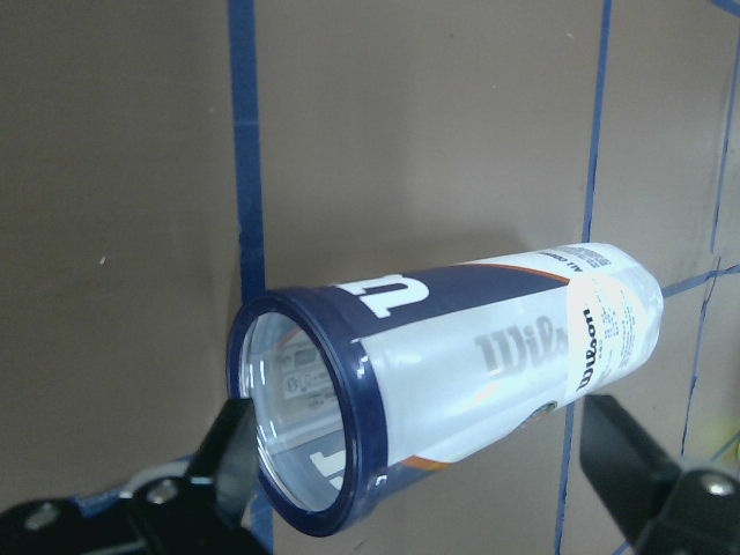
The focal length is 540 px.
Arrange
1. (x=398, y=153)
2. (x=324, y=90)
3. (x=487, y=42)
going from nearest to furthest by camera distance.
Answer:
(x=324, y=90) < (x=398, y=153) < (x=487, y=42)

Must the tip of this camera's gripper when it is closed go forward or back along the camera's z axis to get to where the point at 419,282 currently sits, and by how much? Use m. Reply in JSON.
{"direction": "forward", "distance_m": 0.029}

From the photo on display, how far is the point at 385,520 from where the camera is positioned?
27.2cm

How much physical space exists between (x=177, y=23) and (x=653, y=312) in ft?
0.788

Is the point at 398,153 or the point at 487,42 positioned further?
the point at 487,42

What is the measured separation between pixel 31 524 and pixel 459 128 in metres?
0.225

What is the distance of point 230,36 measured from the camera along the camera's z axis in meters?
0.180

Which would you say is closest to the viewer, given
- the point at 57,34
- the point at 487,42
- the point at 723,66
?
the point at 57,34

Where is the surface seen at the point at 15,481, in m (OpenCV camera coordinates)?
(-0.108, 0.061, 0.160)

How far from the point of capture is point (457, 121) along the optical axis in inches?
10.15

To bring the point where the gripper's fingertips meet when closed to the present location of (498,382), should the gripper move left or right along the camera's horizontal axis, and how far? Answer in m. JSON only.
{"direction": "right", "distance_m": 0.029}

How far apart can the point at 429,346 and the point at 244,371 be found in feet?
0.226

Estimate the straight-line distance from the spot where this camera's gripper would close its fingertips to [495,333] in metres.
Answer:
0.044

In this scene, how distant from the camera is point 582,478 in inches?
16.28

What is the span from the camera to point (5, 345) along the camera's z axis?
152 millimetres

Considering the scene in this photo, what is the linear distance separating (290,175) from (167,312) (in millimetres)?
67

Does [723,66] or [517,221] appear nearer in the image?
[517,221]

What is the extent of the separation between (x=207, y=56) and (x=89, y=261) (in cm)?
7.6

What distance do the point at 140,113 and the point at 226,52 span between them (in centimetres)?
3.6

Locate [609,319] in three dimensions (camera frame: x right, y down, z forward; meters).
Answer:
(0.100, 0.019, 0.234)

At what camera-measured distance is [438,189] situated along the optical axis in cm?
25.7

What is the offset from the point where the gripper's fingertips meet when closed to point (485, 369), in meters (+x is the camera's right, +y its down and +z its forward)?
(0.023, -0.008, 0.020)

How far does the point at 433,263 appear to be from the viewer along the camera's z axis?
0.864 feet

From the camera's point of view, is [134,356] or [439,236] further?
[439,236]

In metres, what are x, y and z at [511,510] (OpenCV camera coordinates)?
(0.086, 0.153, 0.353)

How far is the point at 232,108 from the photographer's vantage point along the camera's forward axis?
185 millimetres

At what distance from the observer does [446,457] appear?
172 mm
